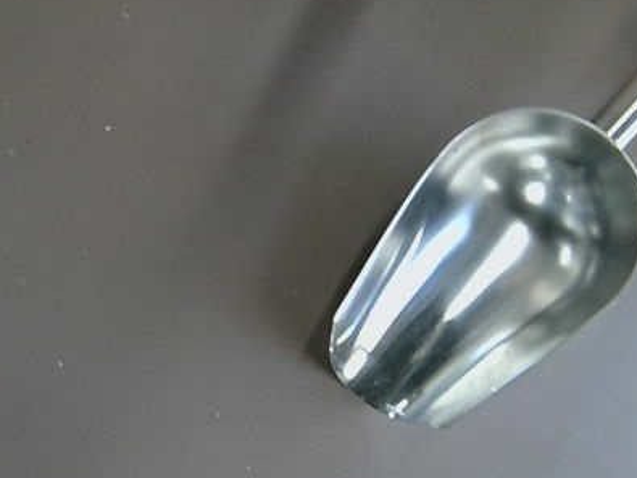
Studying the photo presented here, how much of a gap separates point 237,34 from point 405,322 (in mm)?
149

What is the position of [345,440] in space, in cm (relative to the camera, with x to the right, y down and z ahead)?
(1.2, 8.8, 32.7)

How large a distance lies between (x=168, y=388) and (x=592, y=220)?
7.66 inches

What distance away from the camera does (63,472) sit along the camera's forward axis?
294 millimetres

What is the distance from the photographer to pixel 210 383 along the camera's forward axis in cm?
31.5

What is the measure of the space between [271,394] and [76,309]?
9.1 cm

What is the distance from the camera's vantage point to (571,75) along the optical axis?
0.38 meters

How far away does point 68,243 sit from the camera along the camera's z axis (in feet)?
1.01

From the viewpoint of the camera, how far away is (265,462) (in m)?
0.32

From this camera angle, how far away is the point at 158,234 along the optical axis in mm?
319

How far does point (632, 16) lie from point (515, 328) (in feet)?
0.59

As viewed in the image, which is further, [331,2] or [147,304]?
[331,2]

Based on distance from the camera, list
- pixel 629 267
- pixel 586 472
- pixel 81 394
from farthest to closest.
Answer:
pixel 586 472 > pixel 629 267 > pixel 81 394

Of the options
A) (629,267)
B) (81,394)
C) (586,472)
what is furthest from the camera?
(586,472)

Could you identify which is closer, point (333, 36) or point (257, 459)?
point (257, 459)

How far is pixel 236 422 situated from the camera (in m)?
0.32

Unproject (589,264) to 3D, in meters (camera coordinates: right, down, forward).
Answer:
(0.115, 0.011, 0.332)

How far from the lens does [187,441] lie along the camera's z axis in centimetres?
30.9

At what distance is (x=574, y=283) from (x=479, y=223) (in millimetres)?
48

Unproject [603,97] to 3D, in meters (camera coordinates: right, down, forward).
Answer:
(0.139, -0.069, 0.387)

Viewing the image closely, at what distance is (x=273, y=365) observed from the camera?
0.32m

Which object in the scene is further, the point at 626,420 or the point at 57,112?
the point at 626,420

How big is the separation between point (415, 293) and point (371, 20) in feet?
0.43
